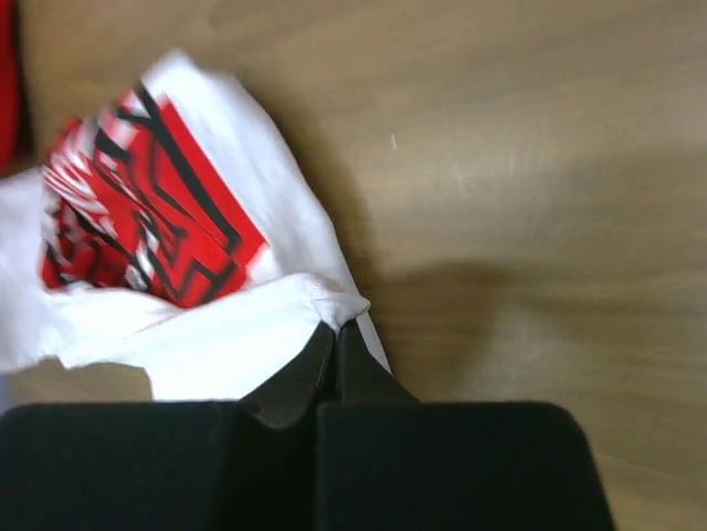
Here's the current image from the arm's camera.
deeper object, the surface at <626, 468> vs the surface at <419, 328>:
surface at <419, 328>
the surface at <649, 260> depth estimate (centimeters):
15.1
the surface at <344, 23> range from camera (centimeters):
20.7
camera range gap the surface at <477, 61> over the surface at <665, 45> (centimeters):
3.5
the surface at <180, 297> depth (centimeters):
28.2
